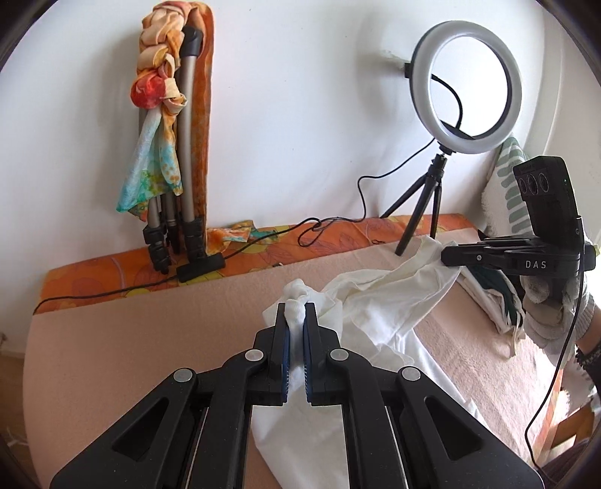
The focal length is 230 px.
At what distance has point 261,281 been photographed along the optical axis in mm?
288

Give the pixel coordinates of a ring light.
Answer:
(466, 87)

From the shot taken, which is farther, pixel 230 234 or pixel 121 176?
pixel 230 234

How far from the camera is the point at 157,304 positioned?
9.30 inches

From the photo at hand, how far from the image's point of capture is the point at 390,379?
6.6cm

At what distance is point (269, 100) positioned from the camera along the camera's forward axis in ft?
0.798

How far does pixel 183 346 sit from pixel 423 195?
1.374 ft

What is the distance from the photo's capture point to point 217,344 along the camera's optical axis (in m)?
0.215

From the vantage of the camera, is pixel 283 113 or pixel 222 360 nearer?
pixel 222 360

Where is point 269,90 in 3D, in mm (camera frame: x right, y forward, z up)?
(-33, 233, 193)

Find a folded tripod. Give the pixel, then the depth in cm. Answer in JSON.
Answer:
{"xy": [187, 158], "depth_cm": 20.7}

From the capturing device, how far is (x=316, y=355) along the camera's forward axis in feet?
0.262

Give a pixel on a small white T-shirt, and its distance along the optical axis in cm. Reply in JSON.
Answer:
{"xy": [379, 301], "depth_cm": 15.8}

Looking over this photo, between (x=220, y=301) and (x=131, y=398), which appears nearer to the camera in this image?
(x=131, y=398)

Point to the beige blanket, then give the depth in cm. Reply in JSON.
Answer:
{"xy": [132, 339], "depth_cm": 19.5}

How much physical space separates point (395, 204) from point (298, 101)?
287 mm

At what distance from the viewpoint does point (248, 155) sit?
0.285m

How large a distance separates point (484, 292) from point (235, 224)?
447mm

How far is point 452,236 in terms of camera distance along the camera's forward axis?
20.00 inches

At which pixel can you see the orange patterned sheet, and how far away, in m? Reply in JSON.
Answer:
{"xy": [113, 271], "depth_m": 0.258}

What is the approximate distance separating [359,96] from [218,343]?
0.371m

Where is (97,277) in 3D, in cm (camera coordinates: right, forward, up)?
(-28.9, 24.4, -4.0)
